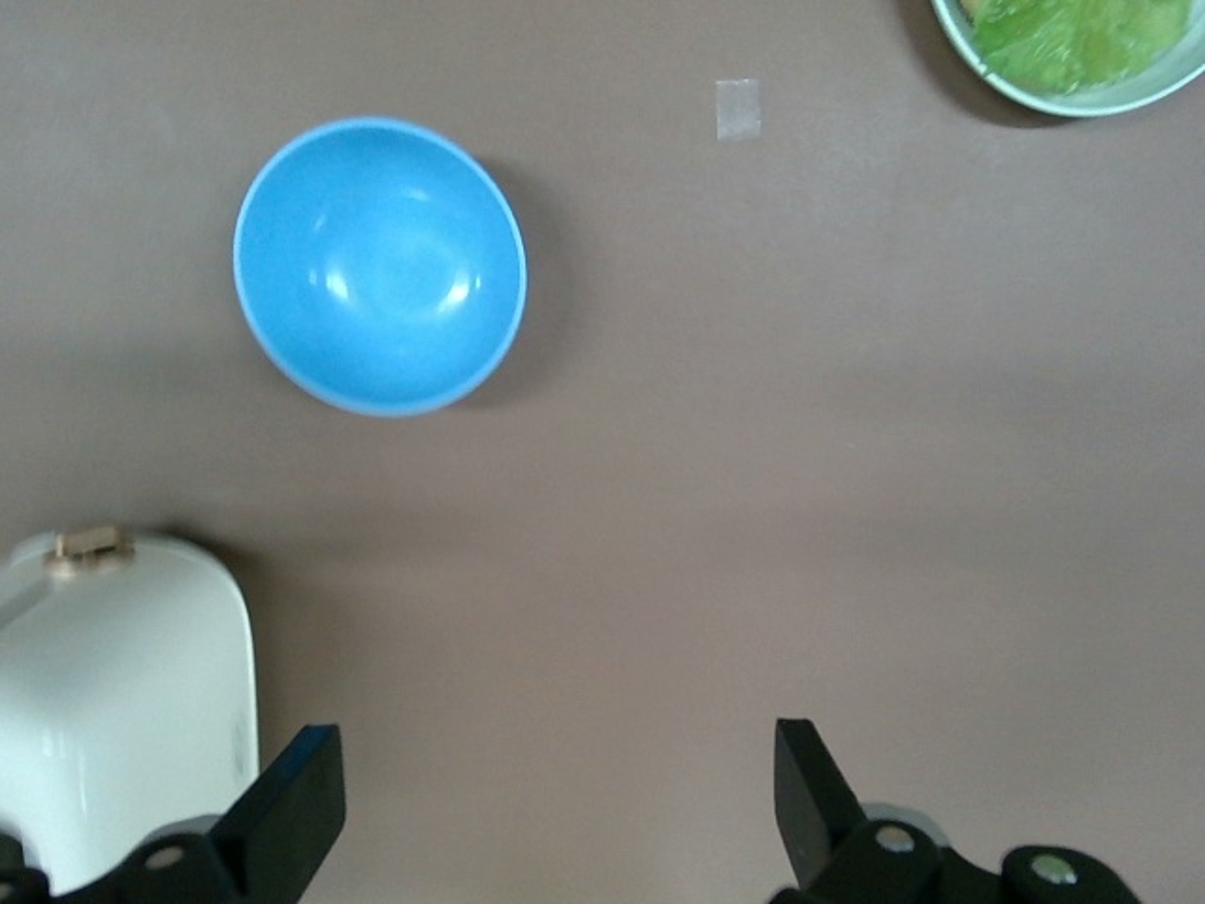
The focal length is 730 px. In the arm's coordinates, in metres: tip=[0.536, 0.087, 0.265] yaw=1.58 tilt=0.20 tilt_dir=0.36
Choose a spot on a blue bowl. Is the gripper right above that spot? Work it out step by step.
Blue bowl: at (383, 264)
Where the gripper would land: (556, 439)
Error right in the picture ~ -0.089 m
Error up in the picture ~ 0.101 m
Picture right, in the arm's axes = (cos(yaw), sin(yaw)) = (cos(1.58), sin(1.58)) = (-0.009, 1.000)
Picture up, in the arm's axes = (-sin(yaw), cos(yaw)) = (-1.000, -0.009)
Move = error right * picture right + error up * picture up = -0.089 * (-0.009, 1.000) + 0.101 * (-1.000, -0.009) = (-0.100, -0.090) m
New position = tip + move = (0.536, 0.087) + (-0.100, -0.090) = (0.436, -0.003) m
Distance to move = sqrt((-0.100)**2 + (-0.090)**2) = 0.135 m
Lined up (within 0.02 m)? 0.135 >= 0.02, so no
